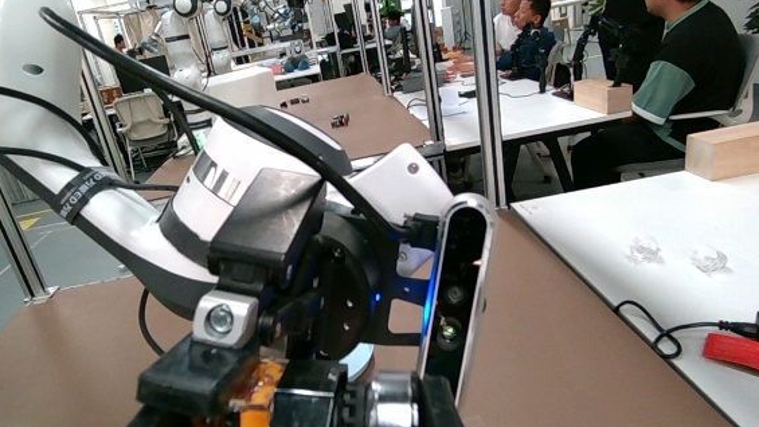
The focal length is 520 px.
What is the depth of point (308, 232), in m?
0.219
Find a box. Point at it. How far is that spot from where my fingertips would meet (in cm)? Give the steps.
Where the fingertips would meet: at (308, 400), depth ≈ 16.4 cm
Box: at (726, 152), depth ≈ 116.6 cm
Forward = object depth - fingertip depth = 116.6 - 16.4 = 100.2 cm
Right of the fingertips ≈ 87.8 cm
Down from the fingertips ≈ -19.4 cm
Distance = sqrt(forward^2 + right^2 + down^2) = sqrt(100.2^2 + 87.8^2 + (-19.4)^2) = 134.6 cm
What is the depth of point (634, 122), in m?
1.927
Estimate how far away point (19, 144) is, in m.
0.322
